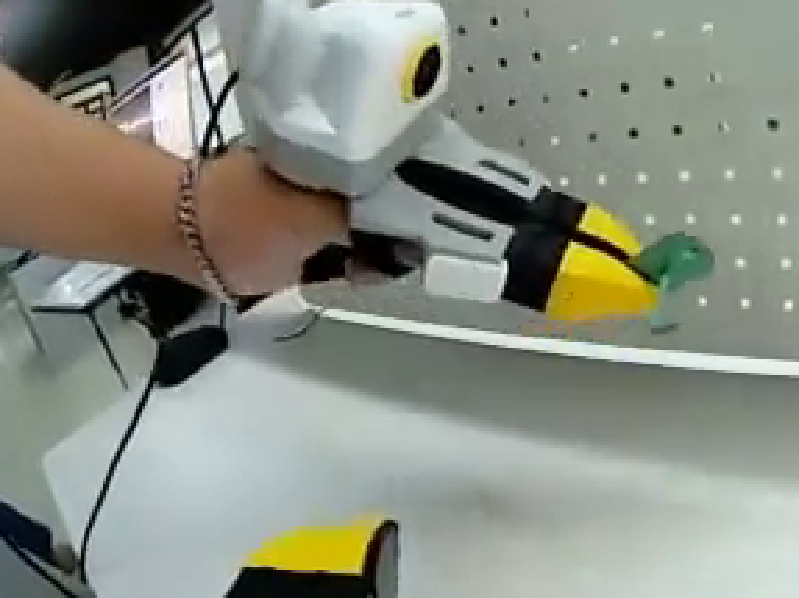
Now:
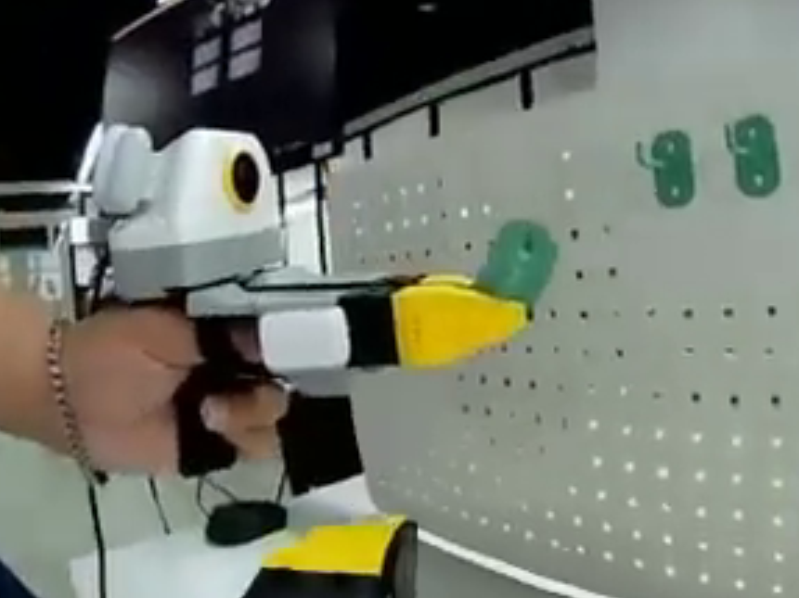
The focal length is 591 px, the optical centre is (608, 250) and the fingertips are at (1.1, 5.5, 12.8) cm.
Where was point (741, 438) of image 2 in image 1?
[647, 173]
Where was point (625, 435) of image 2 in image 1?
[527, 172]
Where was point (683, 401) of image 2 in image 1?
[581, 140]
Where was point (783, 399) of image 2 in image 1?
[685, 128]
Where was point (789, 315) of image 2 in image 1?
[680, 32]
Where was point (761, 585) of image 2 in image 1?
[694, 316]
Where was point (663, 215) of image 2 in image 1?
out of view
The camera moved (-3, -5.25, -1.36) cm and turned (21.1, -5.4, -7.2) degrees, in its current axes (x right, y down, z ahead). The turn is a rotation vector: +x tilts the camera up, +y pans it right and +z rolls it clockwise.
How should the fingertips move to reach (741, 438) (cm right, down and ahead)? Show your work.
Match in image 1: (647, 173)
Lens distortion: too large to triangulate
Depth by eye ≈ 32.9 cm
Right of the camera ≈ 7.8 cm
Down from the camera ≈ 11.0 cm
From the fingertips = (right, down, depth) - fingertips = (7.8, 11.0, 32.9) - (1.1, 5.5, 12.8) = (6.7, 5.5, 20.1) cm
Between the fingers? no
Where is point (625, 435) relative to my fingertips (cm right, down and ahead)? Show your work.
Match in image 1: (527, 172)
Lens distortion: too large to triangulate
Depth by eye ≈ 37.5 cm
Right of the camera ≈ 1.1 cm
Down from the camera ≈ 12.1 cm
From the fingertips = (right, down, depth) - fingertips = (1.1, 12.1, 37.5) - (1.1, 5.5, 12.8) = (0.0, 6.6, 24.7) cm
Between the fingers? no
